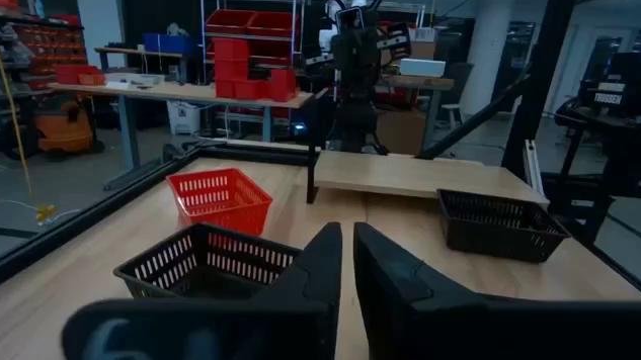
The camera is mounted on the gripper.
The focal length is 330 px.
depth of the point at (534, 248)

approx. 17.1 inches

is the point at (13, 184) closer than 200 inches to the camera
Return a boolean.

true

What's the depth of the point at (59, 237) in this frame?

approx. 16.0 inches

How far is the point at (472, 120) from where the picture was taken?

approx. 28.1 inches

which one is more distant the point at (316, 245) or the point at (493, 61)

the point at (493, 61)

Depth of the point at (444, 16) from the viewer?

approx. 166.3 inches

I need the actual distance from the point at (444, 16) to the point at (472, 120), not the on-screen one.

approx. 166.5 inches

